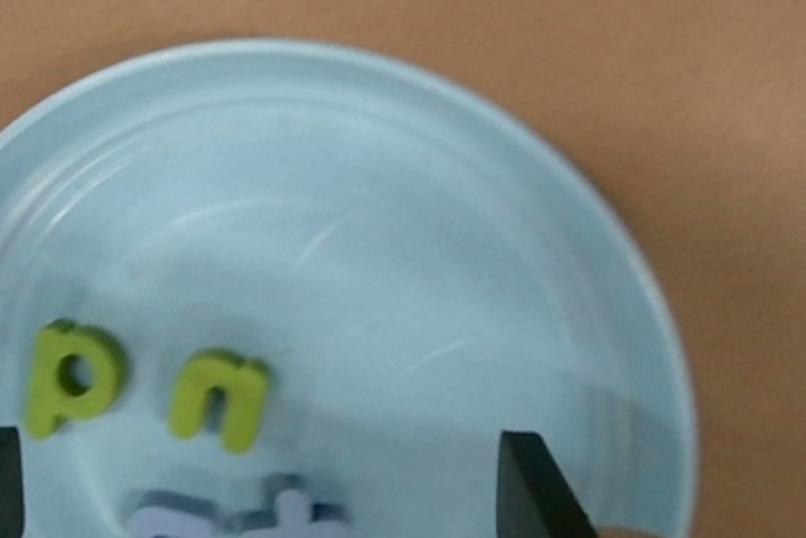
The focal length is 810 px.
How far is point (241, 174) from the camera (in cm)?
20.8
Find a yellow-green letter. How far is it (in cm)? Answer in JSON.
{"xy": [59, 400], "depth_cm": 21.5}
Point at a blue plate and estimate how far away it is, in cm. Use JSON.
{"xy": [319, 212], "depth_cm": 20.9}
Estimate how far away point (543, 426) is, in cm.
20.8
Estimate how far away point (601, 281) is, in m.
0.189
